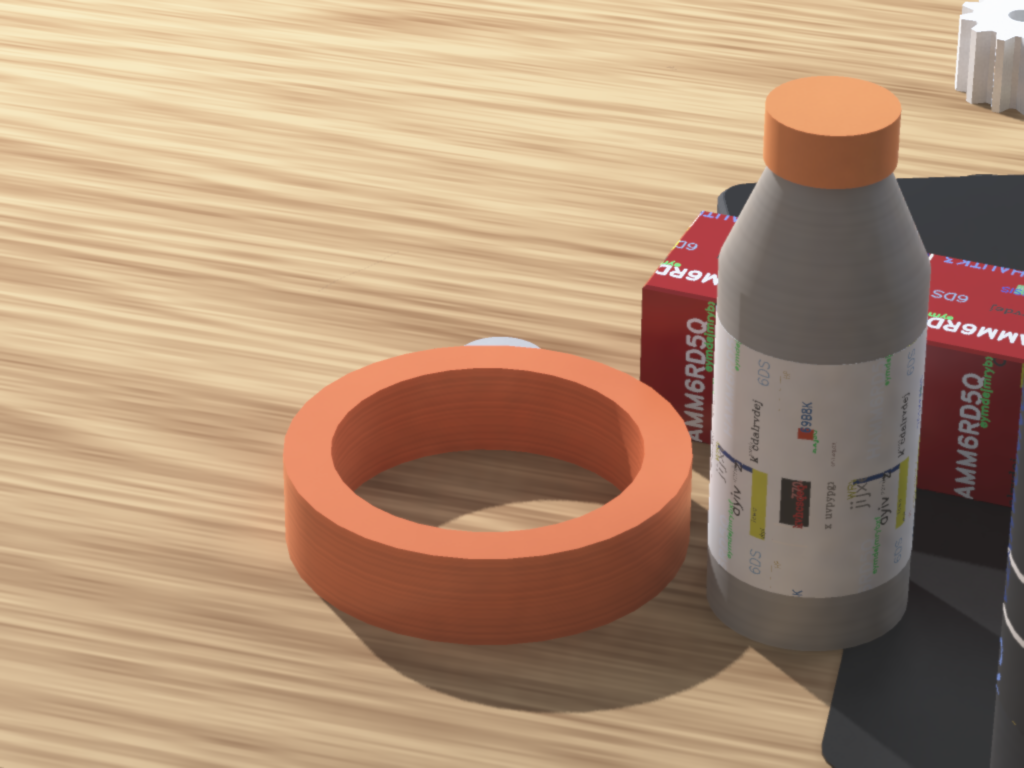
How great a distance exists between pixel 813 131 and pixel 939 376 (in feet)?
0.390

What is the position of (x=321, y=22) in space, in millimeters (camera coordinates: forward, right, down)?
(1163, -60, -113)

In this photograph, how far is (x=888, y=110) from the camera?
818mm

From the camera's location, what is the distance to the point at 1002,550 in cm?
90.3

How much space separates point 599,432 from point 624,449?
1.0 cm

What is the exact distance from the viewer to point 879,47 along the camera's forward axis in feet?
3.772

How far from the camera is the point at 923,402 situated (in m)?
0.914

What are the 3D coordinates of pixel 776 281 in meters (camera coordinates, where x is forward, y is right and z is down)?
(0.822, 0.059, -0.023)

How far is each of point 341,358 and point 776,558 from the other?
17.3cm

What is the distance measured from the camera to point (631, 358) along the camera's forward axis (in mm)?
984

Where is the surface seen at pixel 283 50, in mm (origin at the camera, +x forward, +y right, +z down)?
(1146, -70, -103)

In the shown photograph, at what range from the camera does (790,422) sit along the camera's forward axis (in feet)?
2.741

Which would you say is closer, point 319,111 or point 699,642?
point 699,642

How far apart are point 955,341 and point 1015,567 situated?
0.153m

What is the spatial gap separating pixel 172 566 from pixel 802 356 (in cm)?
17.0

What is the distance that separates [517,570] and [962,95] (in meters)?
0.322

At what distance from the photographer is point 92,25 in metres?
1.160

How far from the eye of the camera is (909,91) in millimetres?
1123

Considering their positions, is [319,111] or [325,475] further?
[319,111]

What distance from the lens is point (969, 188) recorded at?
3.442 feet
